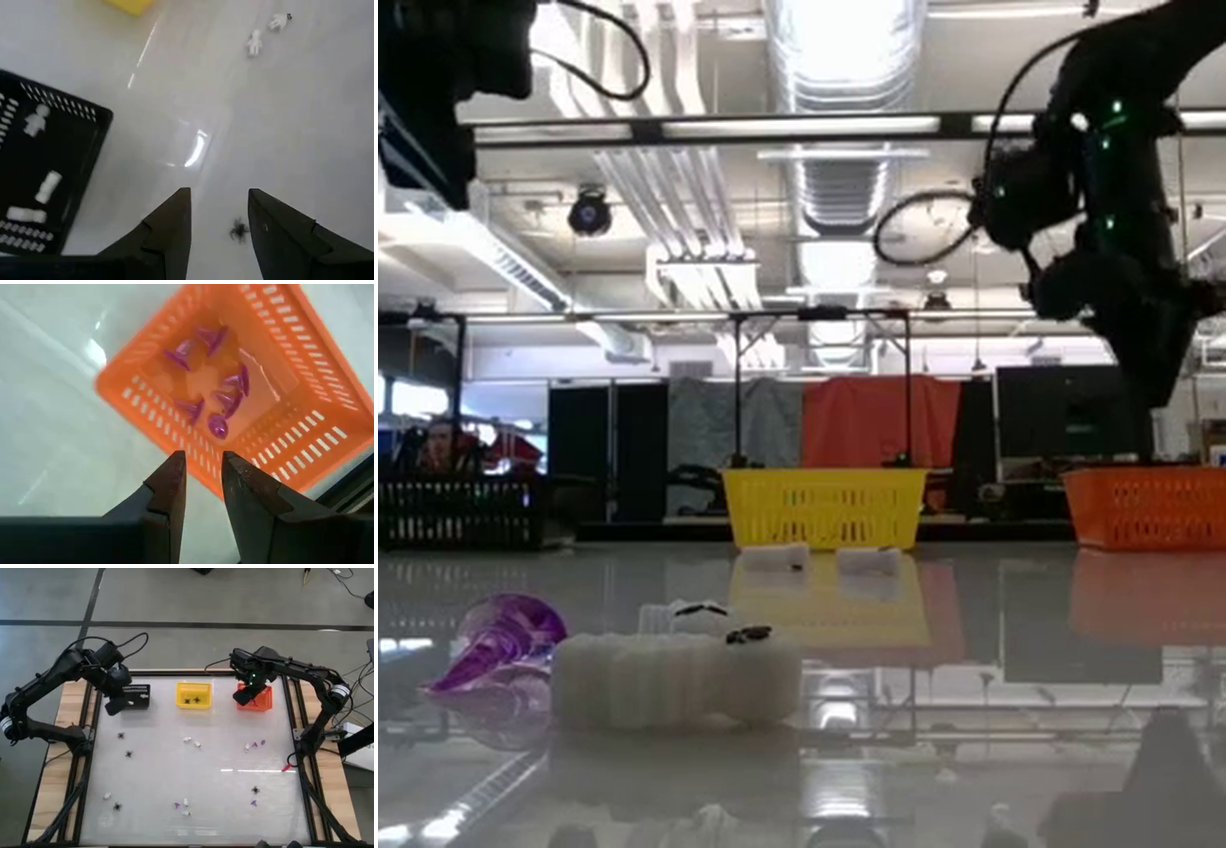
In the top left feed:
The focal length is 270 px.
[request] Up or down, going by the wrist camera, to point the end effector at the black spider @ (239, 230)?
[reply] down
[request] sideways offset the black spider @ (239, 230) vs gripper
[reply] 4.5 centimetres right
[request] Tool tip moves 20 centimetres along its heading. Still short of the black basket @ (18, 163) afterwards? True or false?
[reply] false
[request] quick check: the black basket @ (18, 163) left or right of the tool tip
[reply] left
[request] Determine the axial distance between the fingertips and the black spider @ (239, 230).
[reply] roughly 19.9 centimetres
